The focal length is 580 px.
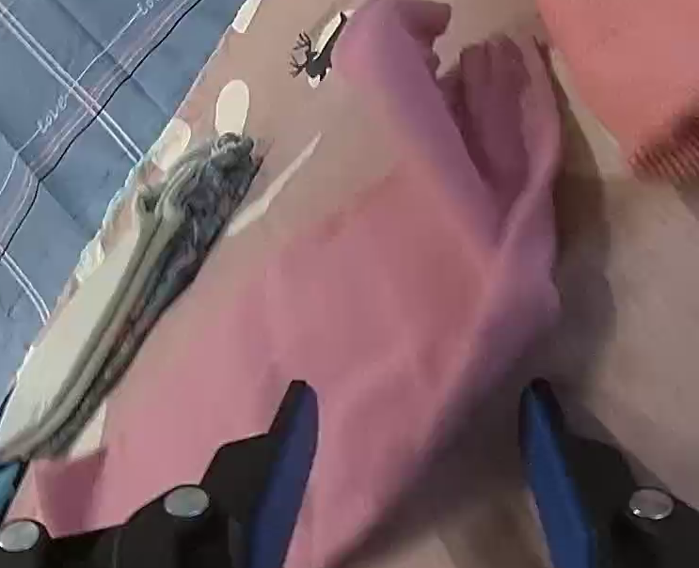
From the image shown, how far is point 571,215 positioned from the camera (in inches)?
5.35

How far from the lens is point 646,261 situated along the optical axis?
116 mm

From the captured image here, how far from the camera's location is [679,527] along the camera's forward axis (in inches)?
2.65

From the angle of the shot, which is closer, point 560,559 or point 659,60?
point 560,559

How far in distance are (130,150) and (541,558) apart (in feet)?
2.77

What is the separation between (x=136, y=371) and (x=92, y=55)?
71.7 centimetres

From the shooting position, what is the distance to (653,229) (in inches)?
4.62

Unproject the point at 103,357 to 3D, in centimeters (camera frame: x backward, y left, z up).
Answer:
(-31.9, 14.6, -4.5)

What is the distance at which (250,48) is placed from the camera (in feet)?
1.87

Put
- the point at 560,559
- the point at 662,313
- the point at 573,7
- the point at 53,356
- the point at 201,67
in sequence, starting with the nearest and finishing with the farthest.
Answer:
the point at 560,559 → the point at 662,313 → the point at 573,7 → the point at 53,356 → the point at 201,67

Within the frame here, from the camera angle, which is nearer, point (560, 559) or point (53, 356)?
point (560, 559)

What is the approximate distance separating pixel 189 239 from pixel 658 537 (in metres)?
0.28

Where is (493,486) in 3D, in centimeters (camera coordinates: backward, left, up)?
(-12.3, -3.2, -4.6)

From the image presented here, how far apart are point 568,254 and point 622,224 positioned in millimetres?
15

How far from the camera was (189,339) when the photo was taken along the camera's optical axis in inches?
10.68

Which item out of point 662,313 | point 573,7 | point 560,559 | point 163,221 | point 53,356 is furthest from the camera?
point 53,356

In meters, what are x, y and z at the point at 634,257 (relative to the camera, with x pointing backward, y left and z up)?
(-0.118, -0.064, 0.005)

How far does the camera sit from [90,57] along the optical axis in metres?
0.82

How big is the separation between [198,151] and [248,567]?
11.66 inches

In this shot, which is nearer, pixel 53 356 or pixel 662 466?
pixel 662 466

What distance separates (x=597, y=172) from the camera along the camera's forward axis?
13.4 centimetres

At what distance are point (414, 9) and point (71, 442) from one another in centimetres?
32.9

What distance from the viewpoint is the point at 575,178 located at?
0.14 metres
